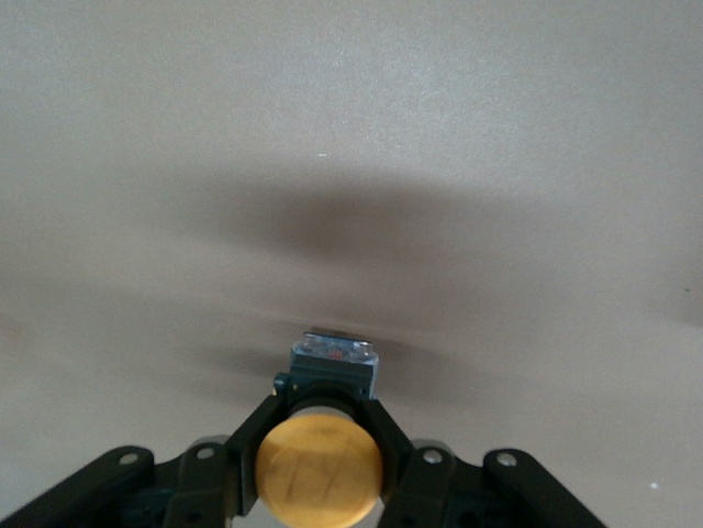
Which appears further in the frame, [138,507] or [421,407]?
[421,407]

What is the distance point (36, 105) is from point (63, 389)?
0.143m

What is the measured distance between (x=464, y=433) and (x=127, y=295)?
0.599 ft

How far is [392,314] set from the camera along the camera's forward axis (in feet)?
0.666

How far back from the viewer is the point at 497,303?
199mm

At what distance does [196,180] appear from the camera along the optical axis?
192mm

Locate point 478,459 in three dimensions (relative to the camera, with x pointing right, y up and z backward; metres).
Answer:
(0.065, -0.101, -0.221)

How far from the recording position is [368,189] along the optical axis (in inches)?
7.45

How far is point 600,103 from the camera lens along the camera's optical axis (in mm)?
176

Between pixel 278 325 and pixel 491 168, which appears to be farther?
pixel 278 325

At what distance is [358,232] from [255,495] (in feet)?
0.370

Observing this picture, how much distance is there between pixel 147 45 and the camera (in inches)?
7.04

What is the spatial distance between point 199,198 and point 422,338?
0.123m

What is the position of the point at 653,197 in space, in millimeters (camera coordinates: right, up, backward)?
(130, 30, -184)

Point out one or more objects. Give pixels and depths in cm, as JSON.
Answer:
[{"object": "yellow cap", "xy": [319, 469], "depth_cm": 12.2}]

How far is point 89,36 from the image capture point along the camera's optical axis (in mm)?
179

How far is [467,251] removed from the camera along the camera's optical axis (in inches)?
7.63

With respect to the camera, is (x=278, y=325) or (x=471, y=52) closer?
(x=471, y=52)
